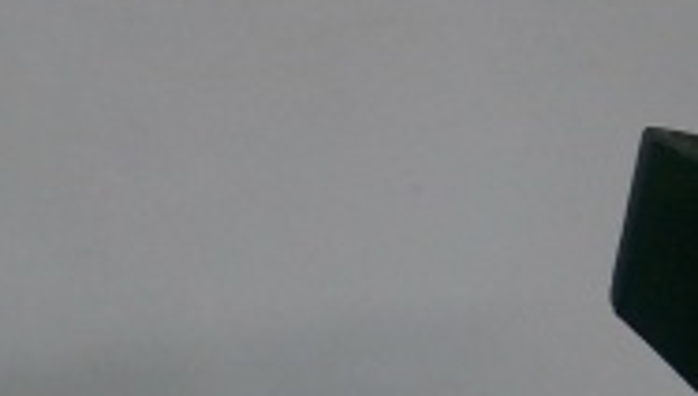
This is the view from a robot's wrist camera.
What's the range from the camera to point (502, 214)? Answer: The depth is 249 millimeters.
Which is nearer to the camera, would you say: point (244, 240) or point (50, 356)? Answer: Looks like point (50, 356).
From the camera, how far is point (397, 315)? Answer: About 213 millimeters.
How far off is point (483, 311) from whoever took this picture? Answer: Estimated at 223 millimeters.
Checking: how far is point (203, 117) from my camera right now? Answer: 239 millimeters or so.
